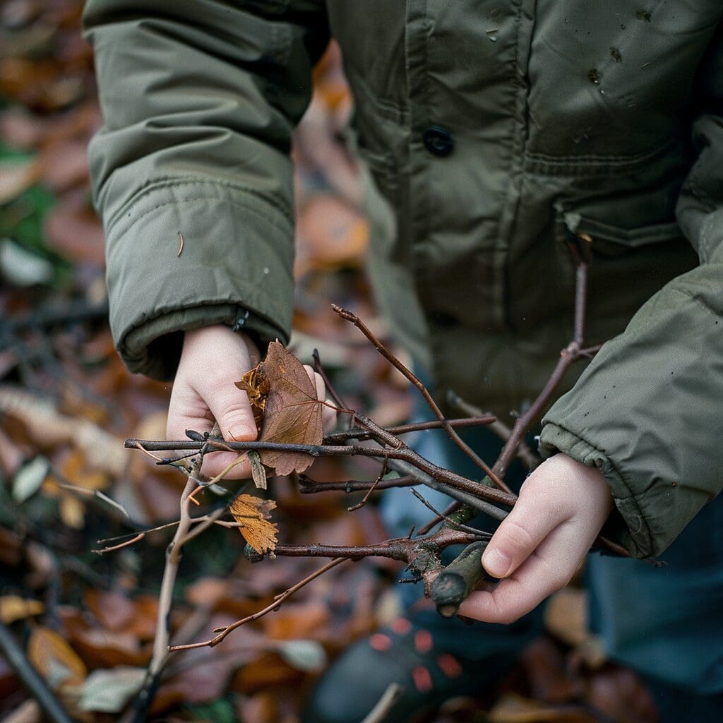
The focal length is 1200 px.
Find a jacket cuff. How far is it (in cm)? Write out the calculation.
Position in the image: (196, 269)
Endpoints: (111, 313), (289, 221)
Apparent size = sqrt((289 - 111)^2 + (313 - 221)^2) = 200 px
Real size ≈ 10.8 cm
Distance = focal length * real size / apparent size = 1200 * 10.8 / 200 = 64.8 cm
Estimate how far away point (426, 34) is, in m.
0.650
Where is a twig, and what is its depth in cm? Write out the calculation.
Position in the image: (351, 450)
Endpoints: (125, 441), (515, 496)
Apparent size = sqrt((515 - 125)^2 + (496 - 441)^2) = 394 px
Real size ≈ 18.0 cm
Distance = focal length * real size / apparent size = 1200 * 18.0 / 394 = 54.8 cm
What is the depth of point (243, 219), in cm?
66.7
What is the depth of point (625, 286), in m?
0.705
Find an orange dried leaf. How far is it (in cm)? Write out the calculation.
Position in the image: (289, 411)
Endpoints: (280, 344), (294, 470)
Apparent size = sqrt((294 - 280)^2 + (470 - 344)^2) = 127 px
Real size ≈ 5.8 cm
Distance = focal length * real size / apparent size = 1200 * 5.8 / 127 = 54.8 cm
